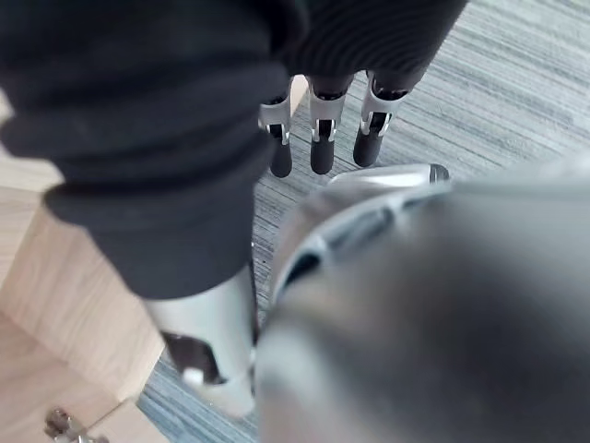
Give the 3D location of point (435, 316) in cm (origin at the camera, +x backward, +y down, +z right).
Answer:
(-7.1, 2.1, 3.8)

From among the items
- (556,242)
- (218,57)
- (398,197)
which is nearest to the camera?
(218,57)

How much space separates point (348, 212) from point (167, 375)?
0.64 meters

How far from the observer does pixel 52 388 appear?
48.5 centimetres

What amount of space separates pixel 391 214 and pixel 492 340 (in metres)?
0.06

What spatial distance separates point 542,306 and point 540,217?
0.09 m

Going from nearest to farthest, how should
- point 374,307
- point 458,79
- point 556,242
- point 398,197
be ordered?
point 374,307
point 556,242
point 398,197
point 458,79

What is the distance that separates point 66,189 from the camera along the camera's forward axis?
4.6cm

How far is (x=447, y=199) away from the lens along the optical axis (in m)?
0.16

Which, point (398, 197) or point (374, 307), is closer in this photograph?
point (374, 307)

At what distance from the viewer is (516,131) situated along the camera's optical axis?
50.1 centimetres

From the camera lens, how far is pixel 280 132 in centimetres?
17.6

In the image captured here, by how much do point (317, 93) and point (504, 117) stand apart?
0.55m

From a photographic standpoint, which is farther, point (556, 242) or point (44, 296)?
point (44, 296)

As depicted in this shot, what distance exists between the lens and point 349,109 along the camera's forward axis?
0.55 m

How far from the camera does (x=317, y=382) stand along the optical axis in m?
0.06

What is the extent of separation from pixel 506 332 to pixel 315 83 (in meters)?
0.11

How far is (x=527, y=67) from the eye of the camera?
500mm

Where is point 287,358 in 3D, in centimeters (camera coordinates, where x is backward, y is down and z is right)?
(-8.8, 4.0, 0.0)

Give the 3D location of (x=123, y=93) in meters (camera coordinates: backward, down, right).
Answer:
(-0.038, -0.019, -0.022)

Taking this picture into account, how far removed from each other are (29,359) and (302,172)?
62.4cm

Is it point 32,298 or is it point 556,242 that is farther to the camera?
point 32,298

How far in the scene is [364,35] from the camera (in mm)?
65
